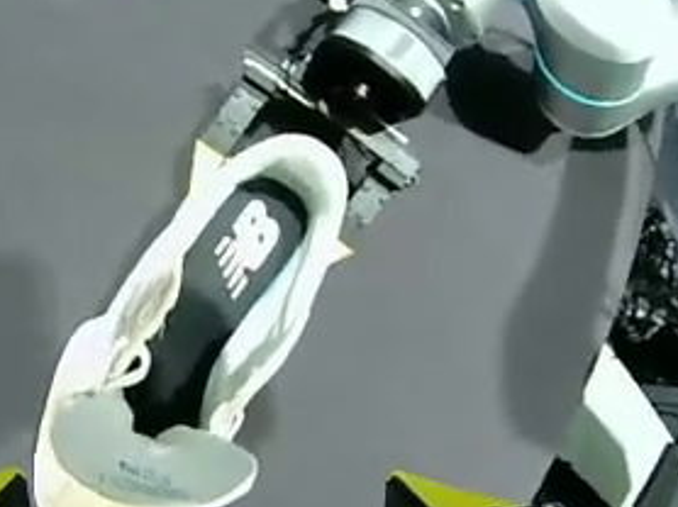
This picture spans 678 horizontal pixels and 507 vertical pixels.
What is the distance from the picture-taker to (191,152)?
35.3cm

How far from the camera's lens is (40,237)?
302 millimetres

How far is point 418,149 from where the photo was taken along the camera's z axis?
1.419ft

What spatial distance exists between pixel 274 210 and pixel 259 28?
0.551 ft

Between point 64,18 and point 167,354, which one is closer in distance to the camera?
point 167,354

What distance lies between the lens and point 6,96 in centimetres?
30.0

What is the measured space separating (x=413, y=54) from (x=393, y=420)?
27.0 cm

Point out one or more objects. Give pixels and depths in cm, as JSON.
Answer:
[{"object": "insole", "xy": [198, 361], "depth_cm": 30.2}]

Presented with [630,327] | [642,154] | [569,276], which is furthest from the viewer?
[630,327]

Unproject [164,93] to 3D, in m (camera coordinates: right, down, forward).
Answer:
(-0.122, -0.119, 0.350)

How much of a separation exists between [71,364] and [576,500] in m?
0.922

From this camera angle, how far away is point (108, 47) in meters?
0.336

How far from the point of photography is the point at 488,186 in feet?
1.512

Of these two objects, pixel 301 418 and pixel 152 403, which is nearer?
pixel 152 403

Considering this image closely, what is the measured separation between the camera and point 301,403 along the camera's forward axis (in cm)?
36.2

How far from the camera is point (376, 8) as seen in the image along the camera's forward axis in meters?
0.259

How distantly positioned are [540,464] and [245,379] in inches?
13.64

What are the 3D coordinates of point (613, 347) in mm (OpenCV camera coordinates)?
(839, 255, 1381)
